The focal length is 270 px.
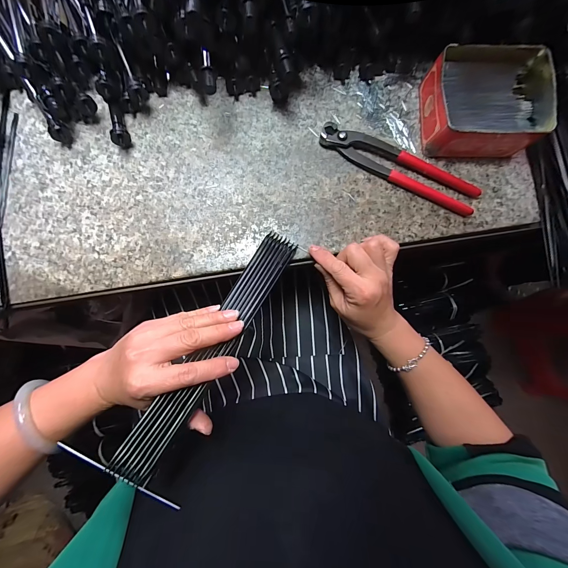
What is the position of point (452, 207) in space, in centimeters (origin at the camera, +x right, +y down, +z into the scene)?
(19.8, -9.0, 31.7)

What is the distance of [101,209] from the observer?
29.9cm

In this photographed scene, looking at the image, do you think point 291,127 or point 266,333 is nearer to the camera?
point 291,127

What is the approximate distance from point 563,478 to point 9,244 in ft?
6.927

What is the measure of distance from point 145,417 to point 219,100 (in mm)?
344

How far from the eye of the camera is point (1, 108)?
0.990 ft

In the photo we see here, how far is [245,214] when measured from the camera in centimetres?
30.7

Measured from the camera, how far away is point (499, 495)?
23.9 centimetres

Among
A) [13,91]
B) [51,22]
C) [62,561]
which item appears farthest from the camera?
[13,91]

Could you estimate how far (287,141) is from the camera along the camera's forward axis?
0.317 meters

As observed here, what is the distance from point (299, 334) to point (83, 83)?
1.393 ft

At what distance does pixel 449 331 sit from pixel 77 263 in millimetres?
1050

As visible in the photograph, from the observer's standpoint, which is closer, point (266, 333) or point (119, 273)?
point (119, 273)

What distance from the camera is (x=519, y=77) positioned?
31.9cm

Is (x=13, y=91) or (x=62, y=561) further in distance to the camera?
(x=13, y=91)

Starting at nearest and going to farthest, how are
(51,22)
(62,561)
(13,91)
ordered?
(62,561)
(51,22)
(13,91)

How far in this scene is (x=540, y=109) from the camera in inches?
11.93

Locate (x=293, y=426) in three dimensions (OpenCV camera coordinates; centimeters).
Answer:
(1.2, 17.8, 33.1)

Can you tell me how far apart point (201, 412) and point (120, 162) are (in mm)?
289

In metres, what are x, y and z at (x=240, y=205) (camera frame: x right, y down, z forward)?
(-0.051, -0.091, 0.308)

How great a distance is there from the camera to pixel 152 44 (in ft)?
0.846

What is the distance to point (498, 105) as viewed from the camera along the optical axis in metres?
0.308

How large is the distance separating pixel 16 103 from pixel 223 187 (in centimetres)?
25.9
